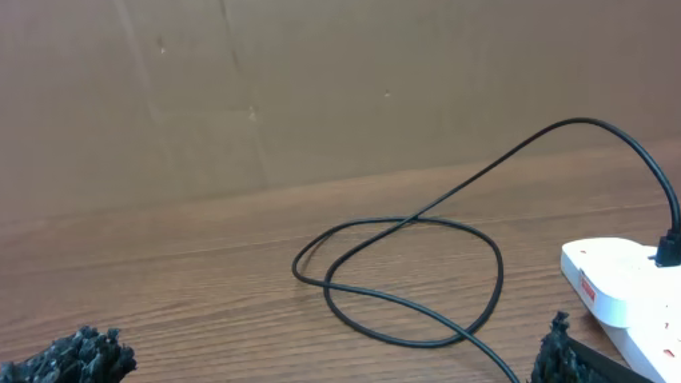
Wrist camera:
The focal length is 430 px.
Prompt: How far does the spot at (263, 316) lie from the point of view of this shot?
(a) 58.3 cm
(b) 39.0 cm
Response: (b)

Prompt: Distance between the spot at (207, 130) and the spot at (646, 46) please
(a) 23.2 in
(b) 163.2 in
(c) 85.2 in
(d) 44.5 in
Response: (a)

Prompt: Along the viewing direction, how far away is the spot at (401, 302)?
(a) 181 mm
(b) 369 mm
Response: (b)

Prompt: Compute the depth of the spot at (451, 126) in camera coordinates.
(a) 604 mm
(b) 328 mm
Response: (a)

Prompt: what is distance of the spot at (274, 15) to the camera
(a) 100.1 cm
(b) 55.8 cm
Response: (b)

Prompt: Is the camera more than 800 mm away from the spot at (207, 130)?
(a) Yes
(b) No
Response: (b)

